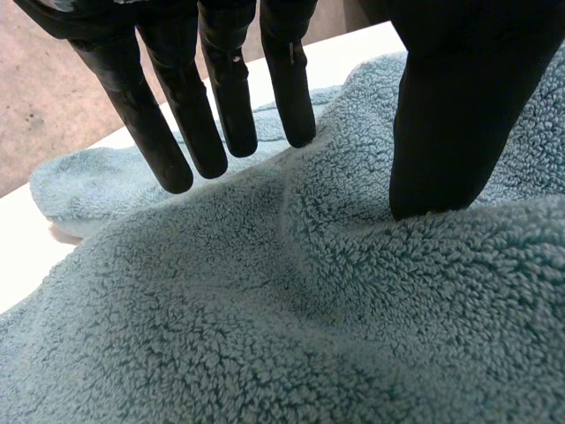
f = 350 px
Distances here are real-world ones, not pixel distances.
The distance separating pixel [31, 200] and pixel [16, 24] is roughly 270 millimetres.
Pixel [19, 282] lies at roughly 303 millimetres from the camera.
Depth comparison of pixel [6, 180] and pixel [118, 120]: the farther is pixel [118, 120].
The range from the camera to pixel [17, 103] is 502 millimetres.
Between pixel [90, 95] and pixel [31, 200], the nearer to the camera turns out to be pixel [31, 200].
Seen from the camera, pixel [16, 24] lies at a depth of 501 millimetres.
